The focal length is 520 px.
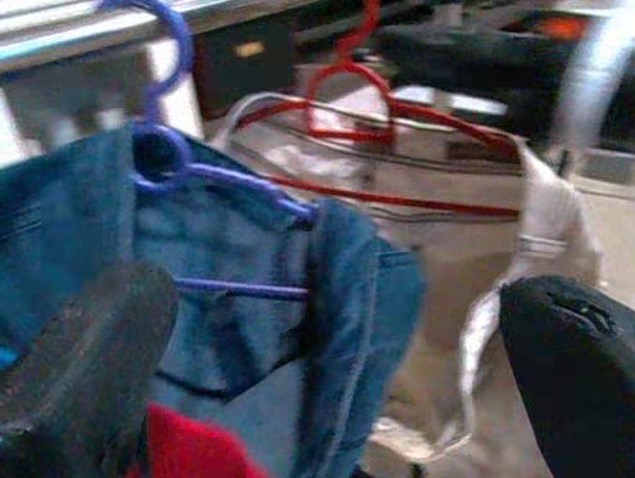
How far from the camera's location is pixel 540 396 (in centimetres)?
8.8

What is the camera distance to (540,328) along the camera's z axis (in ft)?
0.284

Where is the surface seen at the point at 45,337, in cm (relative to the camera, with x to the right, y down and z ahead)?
(-3.7, 1.3, 6.8)

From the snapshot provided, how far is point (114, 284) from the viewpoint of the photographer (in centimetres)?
8.2

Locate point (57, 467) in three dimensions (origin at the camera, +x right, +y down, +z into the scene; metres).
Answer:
(-0.030, 0.027, 0.059)

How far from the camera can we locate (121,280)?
0.083m

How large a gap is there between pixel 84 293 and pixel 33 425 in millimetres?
29

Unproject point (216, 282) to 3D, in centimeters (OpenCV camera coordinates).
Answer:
(-5.3, 2.2, 26.8)

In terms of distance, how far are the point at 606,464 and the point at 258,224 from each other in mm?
226

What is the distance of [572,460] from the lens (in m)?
0.080

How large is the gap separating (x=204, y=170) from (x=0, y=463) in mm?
233

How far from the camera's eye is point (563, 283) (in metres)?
0.090

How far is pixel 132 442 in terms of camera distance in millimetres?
78

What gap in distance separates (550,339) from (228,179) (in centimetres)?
22.2

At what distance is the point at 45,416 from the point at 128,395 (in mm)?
20

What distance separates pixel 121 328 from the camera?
2.94 inches

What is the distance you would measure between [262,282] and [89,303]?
196mm

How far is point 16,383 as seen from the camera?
61 mm
